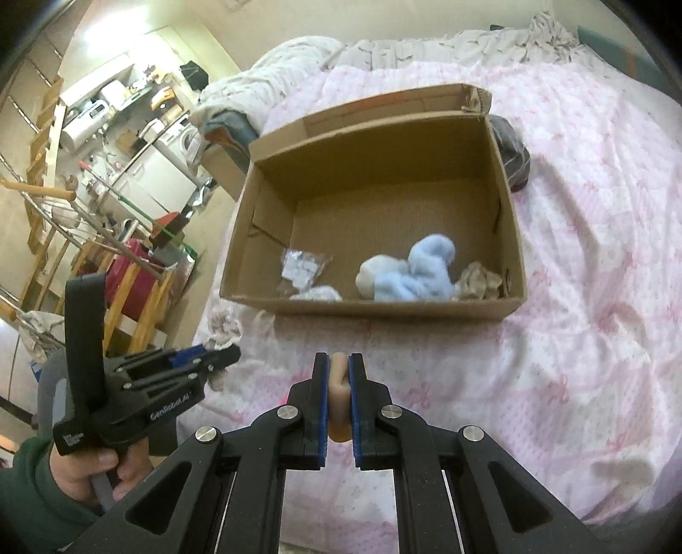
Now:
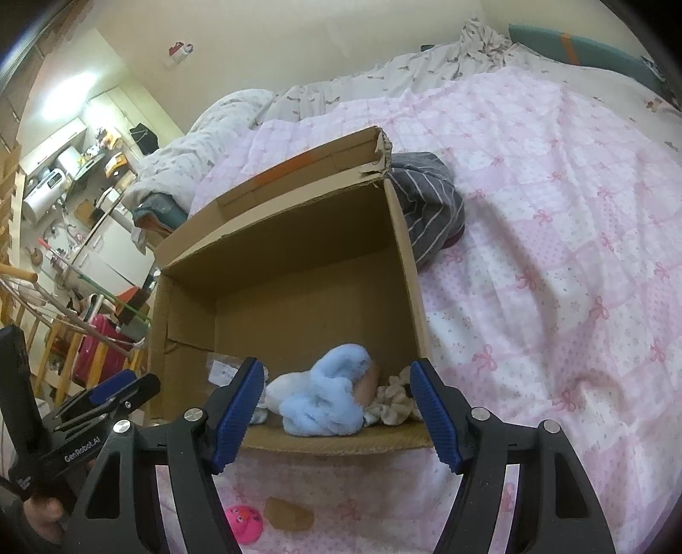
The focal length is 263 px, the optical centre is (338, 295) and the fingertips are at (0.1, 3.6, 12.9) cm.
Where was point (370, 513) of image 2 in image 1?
[441, 397]
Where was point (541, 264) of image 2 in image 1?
[587, 217]
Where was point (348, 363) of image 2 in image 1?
[442, 248]
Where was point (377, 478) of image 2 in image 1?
[453, 361]
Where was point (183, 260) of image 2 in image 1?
[279, 155]
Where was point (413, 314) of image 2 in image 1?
[505, 217]
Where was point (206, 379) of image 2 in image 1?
[279, 273]
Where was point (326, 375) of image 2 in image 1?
[425, 253]
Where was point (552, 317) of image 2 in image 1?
[593, 259]
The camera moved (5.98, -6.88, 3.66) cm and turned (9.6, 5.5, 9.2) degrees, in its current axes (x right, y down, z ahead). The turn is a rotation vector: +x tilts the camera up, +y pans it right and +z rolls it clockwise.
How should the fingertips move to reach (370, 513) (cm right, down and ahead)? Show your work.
Same point in image 1: (441, 397)
Lens distortion: too large to triangulate
Depth by eye ~ 15.6 cm
Right of the camera ~ 2.5 cm
Down from the camera ~ 17.6 cm
From the fingertips = (right, down, depth) - fingertips = (2.5, 17.6, 15.6) - (0.1, 3.6, 12.9) = (2.4, 14.0, 2.7) cm
If I closed now, would that point be between the fingertips? no
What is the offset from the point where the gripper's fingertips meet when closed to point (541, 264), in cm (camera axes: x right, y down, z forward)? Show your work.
Same point in image 1: (587, 217)
Lens distortion: too large to triangulate
Depth by eye ~ 19.4 cm
Right of the camera ~ 19.3 cm
Down from the camera ~ -3.0 cm
From the fingertips = (right, down, depth) - fingertips = (19.3, -3.0, 19.4) - (0.1, 3.6, 12.9) = (19.2, -6.6, 6.5) cm
If I closed now, would that point be between the fingertips? no
